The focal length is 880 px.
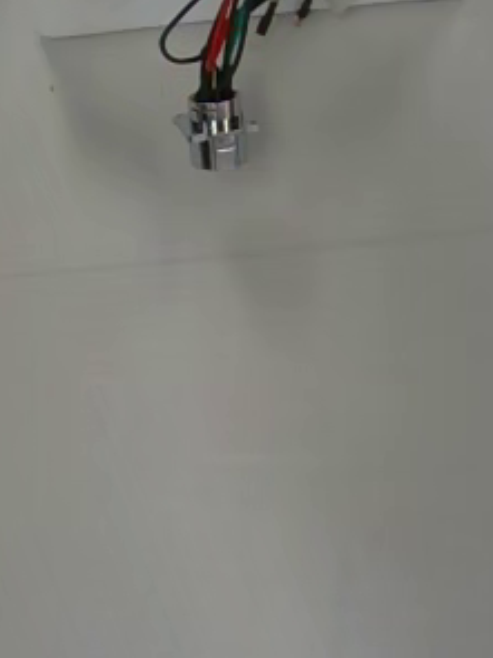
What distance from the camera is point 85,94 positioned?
1.426ft

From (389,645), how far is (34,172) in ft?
0.86

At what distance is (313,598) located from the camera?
14.01 inches

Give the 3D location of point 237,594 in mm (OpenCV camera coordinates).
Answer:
(-4, 103, 356)

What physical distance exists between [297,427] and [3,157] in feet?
0.64

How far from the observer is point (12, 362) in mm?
386

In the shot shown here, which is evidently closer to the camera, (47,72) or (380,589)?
(380,589)

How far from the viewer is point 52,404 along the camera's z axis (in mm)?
380

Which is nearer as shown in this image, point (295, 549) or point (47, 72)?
point (295, 549)

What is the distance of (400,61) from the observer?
441 millimetres

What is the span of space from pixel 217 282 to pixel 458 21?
19.4cm

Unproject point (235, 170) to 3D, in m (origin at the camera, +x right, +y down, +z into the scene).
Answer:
(-0.006, -0.077, 0.417)

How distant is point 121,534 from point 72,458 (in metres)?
0.04

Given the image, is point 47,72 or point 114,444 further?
point 47,72

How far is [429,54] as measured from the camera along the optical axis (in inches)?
17.43

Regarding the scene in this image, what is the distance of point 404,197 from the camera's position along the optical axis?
1.357 feet

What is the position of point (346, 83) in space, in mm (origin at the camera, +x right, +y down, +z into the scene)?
(51, -124, 436)

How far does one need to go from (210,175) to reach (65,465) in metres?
0.15

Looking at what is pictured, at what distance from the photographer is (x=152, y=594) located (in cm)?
35.6

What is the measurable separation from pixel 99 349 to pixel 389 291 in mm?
132

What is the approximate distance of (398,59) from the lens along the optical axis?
1.449 ft
